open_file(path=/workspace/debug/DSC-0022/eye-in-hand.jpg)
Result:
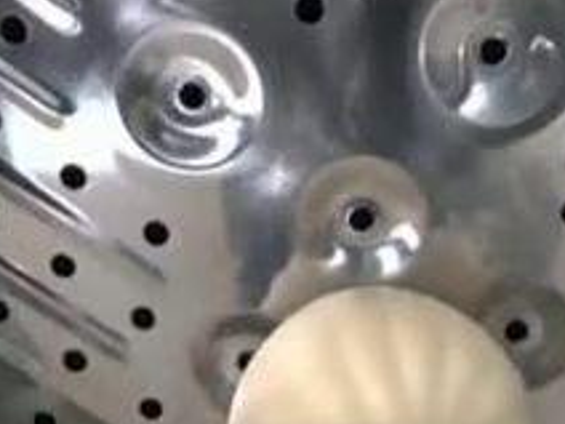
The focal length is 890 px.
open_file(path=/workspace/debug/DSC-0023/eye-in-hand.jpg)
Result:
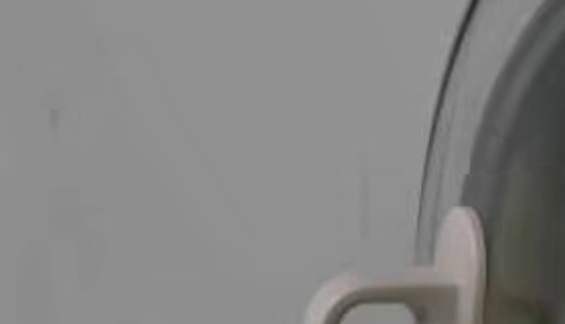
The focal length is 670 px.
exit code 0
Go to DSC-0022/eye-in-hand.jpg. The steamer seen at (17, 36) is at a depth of 22.2 cm.
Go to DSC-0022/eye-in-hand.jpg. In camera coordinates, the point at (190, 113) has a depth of 22.2 cm.
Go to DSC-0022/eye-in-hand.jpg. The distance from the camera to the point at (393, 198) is 22.2 cm.
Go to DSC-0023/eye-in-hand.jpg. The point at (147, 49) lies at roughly 47.6 cm from the camera.
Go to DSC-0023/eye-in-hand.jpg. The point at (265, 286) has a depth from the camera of 47.4 cm.
